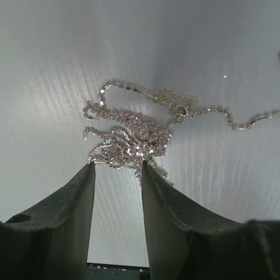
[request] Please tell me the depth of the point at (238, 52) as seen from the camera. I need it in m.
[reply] 0.120 m.
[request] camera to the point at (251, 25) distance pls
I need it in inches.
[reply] 4.4 in.
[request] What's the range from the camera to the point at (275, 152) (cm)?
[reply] 15.6 cm.
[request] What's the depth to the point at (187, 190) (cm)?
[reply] 18.5 cm.
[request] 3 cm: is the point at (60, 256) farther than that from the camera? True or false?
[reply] True.
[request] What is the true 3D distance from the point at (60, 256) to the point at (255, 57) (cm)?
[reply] 11.6 cm.
